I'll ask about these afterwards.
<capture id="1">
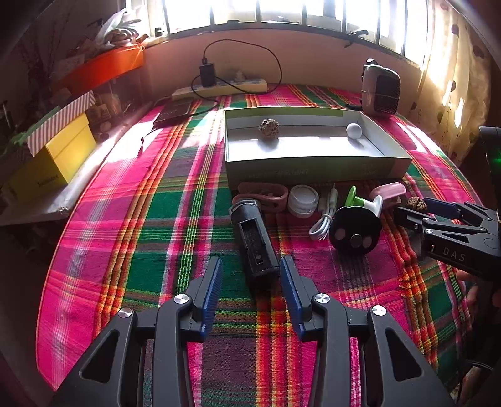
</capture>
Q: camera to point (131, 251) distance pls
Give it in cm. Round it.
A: ~16 cm
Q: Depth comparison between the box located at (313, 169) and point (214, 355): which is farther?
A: The box located at (313, 169)
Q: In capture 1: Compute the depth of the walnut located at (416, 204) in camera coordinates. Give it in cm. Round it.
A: ~15 cm
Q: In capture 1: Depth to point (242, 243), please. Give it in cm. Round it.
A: ~14 cm
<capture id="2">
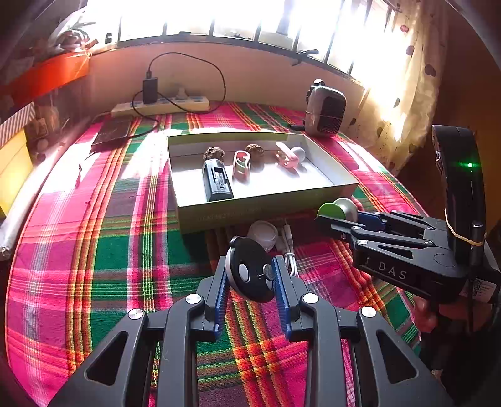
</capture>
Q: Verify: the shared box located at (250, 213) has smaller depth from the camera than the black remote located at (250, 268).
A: No
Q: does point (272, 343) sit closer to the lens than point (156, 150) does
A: Yes
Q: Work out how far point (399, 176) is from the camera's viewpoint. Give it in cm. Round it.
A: ~75 cm
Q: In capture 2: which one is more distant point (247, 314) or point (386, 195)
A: Point (386, 195)
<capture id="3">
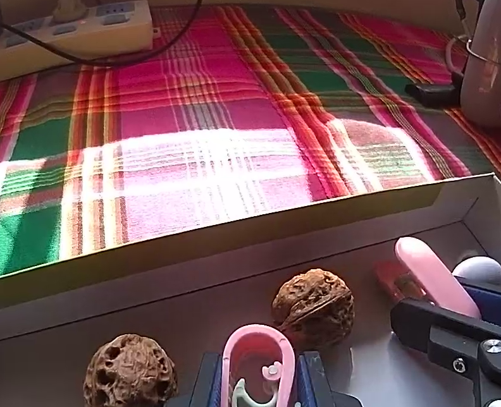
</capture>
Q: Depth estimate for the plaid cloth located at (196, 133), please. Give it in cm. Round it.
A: ~21 cm
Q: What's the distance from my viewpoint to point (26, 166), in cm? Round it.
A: ~19 cm
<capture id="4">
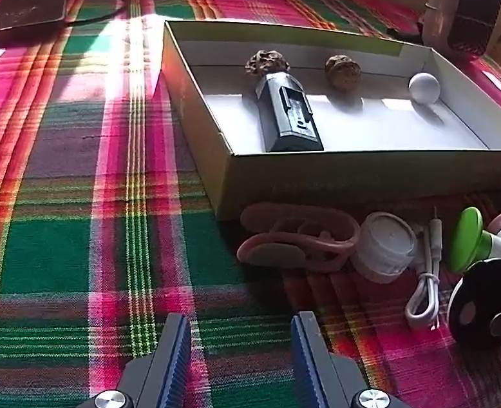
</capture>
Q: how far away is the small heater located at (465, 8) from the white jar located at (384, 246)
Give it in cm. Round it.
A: ~39 cm
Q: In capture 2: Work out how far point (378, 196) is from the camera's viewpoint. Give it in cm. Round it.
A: ~30 cm
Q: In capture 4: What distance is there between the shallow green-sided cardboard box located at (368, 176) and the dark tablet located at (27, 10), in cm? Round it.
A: ~32 cm
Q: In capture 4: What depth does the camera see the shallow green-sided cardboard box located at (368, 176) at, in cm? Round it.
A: ~18 cm
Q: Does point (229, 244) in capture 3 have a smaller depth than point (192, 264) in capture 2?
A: Yes
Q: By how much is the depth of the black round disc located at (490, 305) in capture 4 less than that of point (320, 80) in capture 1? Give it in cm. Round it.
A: 36 cm
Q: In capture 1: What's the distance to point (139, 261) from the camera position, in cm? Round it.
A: ~15 cm
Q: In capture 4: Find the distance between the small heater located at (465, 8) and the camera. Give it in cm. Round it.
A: ~38 cm
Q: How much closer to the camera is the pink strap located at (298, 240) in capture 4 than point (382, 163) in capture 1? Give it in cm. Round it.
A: 3 cm
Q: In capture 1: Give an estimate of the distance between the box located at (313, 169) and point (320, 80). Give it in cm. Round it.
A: ~54 cm
